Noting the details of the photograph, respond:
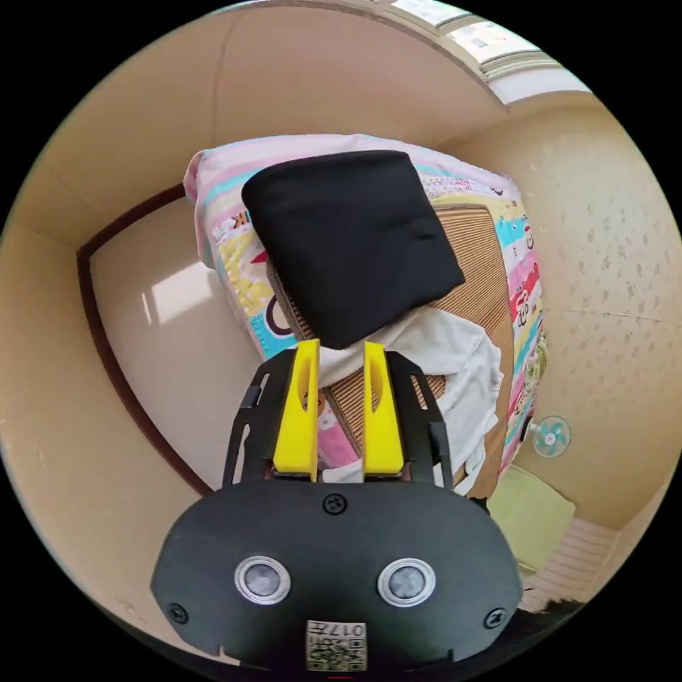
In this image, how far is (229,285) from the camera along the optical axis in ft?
0.803

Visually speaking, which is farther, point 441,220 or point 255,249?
point 441,220

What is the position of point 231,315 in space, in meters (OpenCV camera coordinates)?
(-0.519, -0.150, 0.819)

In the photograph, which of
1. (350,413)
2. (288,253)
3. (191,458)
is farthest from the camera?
(191,458)

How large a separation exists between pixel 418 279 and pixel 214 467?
1289 mm

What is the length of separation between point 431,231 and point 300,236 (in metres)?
0.225

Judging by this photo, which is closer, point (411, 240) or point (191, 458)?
point (411, 240)

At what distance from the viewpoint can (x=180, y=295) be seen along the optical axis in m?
0.696

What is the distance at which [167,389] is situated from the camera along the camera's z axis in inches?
28.35

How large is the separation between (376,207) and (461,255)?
33.8 centimetres

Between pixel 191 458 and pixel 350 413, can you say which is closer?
pixel 350 413

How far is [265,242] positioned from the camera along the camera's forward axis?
22.6cm

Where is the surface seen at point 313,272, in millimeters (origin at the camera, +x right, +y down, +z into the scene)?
(-38, -93, 231)

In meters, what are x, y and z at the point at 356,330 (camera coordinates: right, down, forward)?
(0.016, -0.024, 0.260)

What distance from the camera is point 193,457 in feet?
2.644

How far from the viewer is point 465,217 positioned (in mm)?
456

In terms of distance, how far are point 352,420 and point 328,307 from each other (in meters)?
0.205

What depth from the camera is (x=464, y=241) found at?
45.2 centimetres

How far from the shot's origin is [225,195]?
0.683 feet

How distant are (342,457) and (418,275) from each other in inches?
13.72

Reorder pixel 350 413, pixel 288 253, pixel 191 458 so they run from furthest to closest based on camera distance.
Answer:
pixel 191 458
pixel 350 413
pixel 288 253

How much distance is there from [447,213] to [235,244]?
0.509m

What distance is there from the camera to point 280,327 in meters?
0.274
